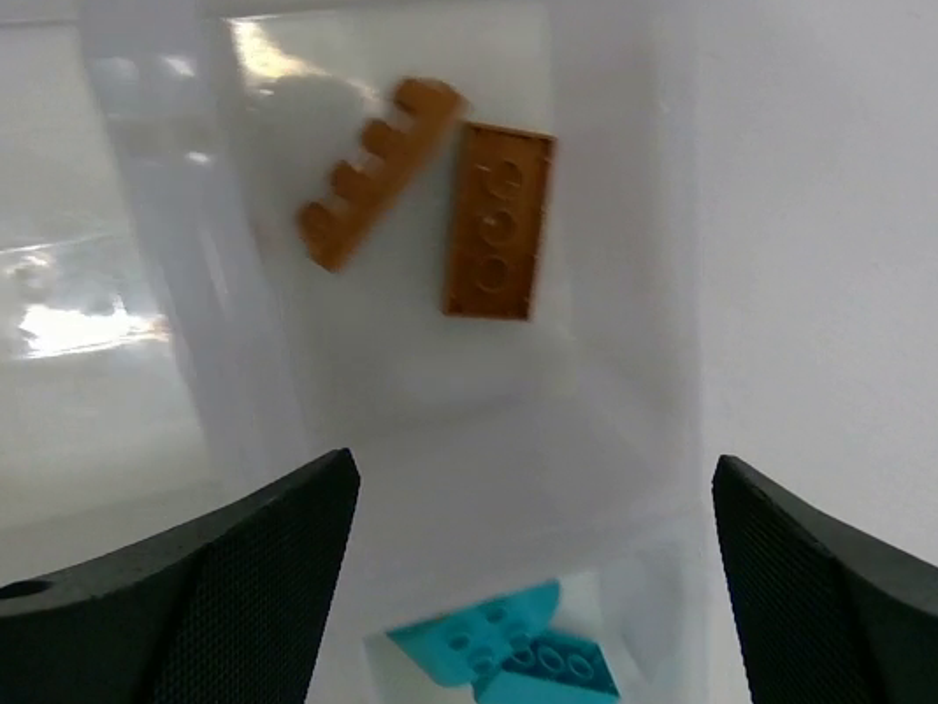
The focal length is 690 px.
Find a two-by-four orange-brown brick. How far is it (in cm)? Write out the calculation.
Position in the image: (505, 162)
Edge pixels: (484, 316), (510, 128)
Apparent size = sqrt((510 - 484)^2 + (316 - 128)^2) = 190 px
True size ≈ 6.2 cm
Distance = focal length * true size / apparent size = 690 * 6.2 / 190 = 22.5 cm
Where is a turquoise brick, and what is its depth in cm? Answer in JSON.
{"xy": [555, 680], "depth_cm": 28.6}
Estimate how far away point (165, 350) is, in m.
0.220
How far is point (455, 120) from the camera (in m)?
0.223
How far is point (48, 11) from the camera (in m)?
0.180
